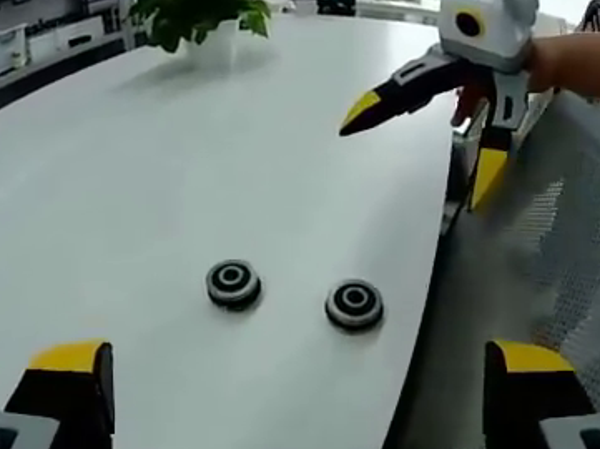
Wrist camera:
<question>Planning a pinch grasp on the small metal wheel seen at (356, 305): how wide is it? Answer in m.</question>
<answer>0.042</answer>
<question>How far does the potted plant seen at (196, 5) lie from the point of view of this shot? Answer in m.</question>
<answer>0.724</answer>
